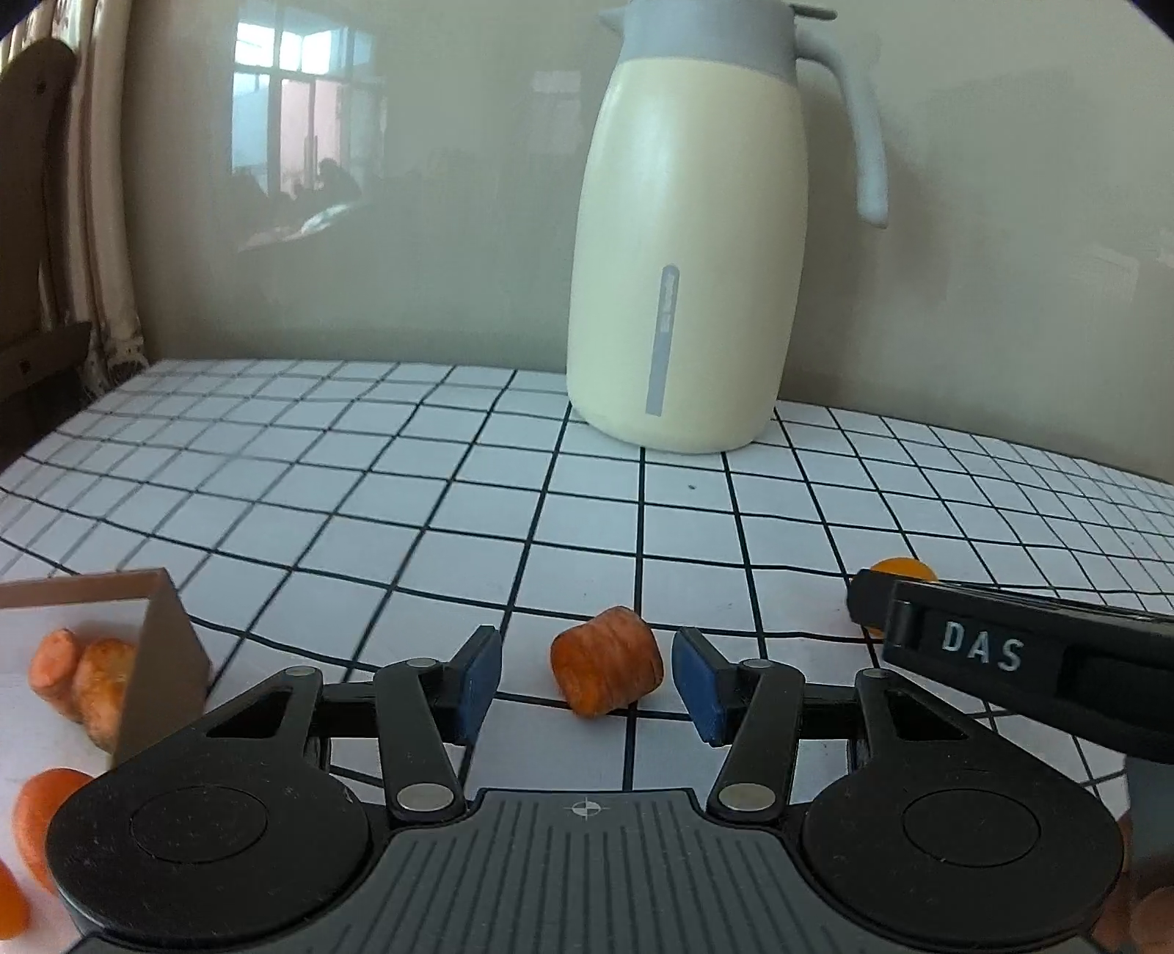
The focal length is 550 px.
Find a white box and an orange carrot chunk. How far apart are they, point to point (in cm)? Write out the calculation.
White box: at (158, 646), depth ≈ 11.5 cm
Orange carrot chunk: at (608, 668), depth ≈ 14.9 cm
Difference across the image ≈ 12.6 cm
Depth difference = 14.9 − 11.5 = 3.4 cm
Distance = √(difference across the image² + depth difference²) = √(12.6² + 3.4²) = 13.1 cm
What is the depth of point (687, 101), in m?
0.207
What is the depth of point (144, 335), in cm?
43.5
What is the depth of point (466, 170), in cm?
34.8
